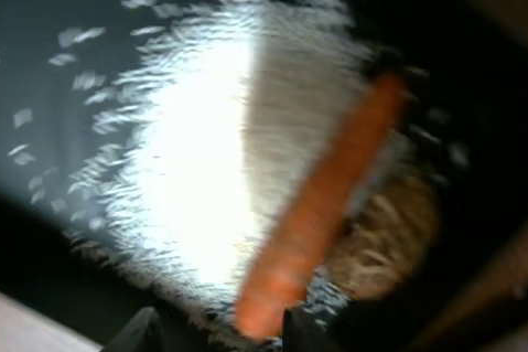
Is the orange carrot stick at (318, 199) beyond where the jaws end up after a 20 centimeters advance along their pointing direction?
No
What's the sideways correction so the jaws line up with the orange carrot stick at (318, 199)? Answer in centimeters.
4.6 centimeters right
